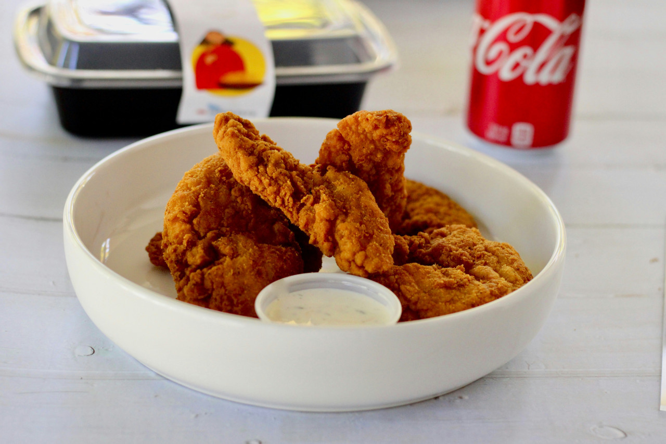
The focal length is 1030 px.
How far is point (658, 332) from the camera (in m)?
0.550
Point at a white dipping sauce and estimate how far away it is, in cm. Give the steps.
Location: (327, 308)
Endpoints: (267, 306), (389, 313)
Size in the image = sqrt((389 - 267)^2 + (313 - 306)^2) = 122 px
Physical size ≈ 5.6 cm
Distance from the camera = focal length * physical size / size in the image = 1030 * 5.6 / 122 = 47.3 cm
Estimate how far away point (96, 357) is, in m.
0.500
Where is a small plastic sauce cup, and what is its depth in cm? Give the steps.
Location: (328, 301)
Endpoints: (256, 299), (399, 303)
Size in the image = sqrt((399 - 256)^2 + (303 - 299)^2) = 143 px
Physical size ≈ 6.6 cm
Distance from the camera = focal length * physical size / size in the image = 1030 * 6.6 / 143 = 47.5 cm
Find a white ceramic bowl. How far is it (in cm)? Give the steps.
Location: (299, 350)
Endpoints: (68, 266), (551, 302)
Size in the image = sqrt((551 - 68)^2 + (302 - 266)^2) = 484 px
Physical size ≈ 21.4 cm
Distance from the camera = focal length * physical size / size in the image = 1030 * 21.4 / 484 = 45.5 cm
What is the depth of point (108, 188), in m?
0.586
